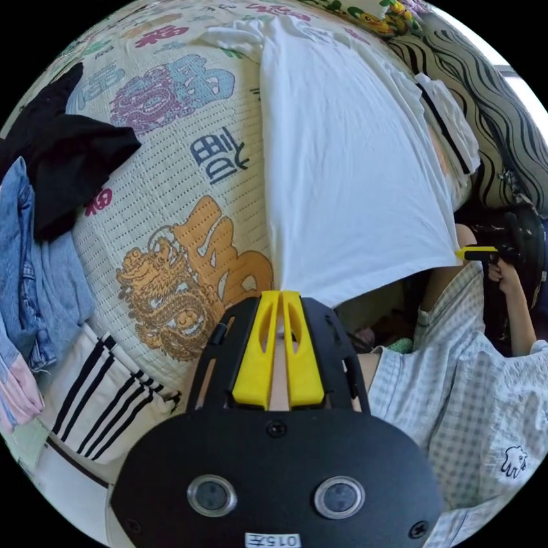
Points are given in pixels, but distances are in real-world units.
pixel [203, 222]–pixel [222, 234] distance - 25 mm
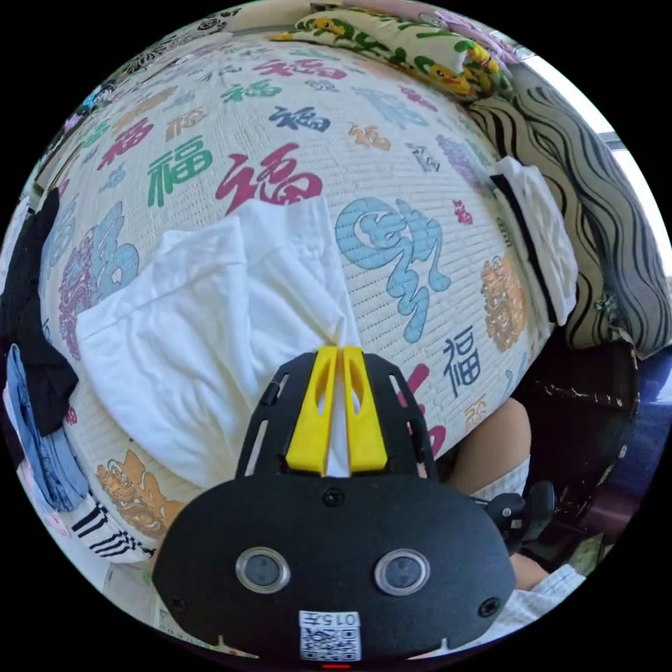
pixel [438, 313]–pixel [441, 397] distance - 104 mm
